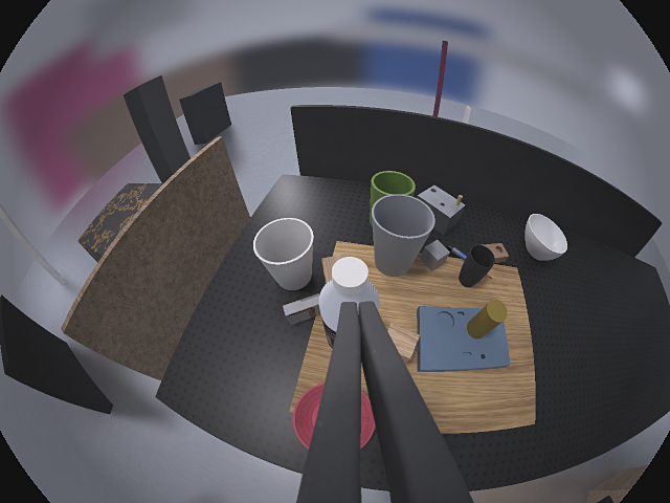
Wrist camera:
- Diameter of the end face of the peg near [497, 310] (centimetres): 3.4 cm
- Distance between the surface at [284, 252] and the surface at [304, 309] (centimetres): 11.8 cm
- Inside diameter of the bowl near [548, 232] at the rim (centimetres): 11.1 cm
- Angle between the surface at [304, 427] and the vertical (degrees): 39 deg
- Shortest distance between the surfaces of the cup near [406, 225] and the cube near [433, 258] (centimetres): 1.6 cm
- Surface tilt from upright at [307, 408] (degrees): 41 deg
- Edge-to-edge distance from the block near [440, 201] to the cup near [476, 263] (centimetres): 8.6 cm
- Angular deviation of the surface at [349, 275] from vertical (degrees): 90 deg
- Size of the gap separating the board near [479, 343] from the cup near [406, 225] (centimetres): 6.4 cm
